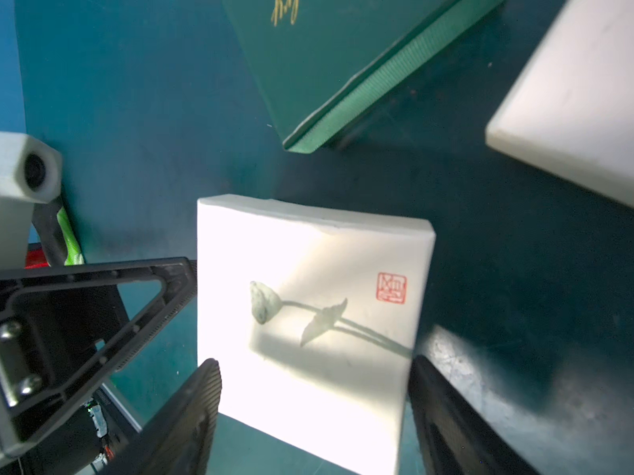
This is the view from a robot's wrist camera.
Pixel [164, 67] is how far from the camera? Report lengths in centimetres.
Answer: I'd estimate 19.2 centimetres.
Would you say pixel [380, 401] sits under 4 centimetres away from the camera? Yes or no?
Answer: No.
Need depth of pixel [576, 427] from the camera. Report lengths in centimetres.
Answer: Maybe 9.5 centimetres.
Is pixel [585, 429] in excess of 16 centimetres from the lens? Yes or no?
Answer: No.
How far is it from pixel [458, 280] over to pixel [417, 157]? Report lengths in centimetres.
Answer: About 4.9 centimetres, straight-line.
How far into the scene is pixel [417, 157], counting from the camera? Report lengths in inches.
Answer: The camera is 4.3 inches from pixel [417, 157].
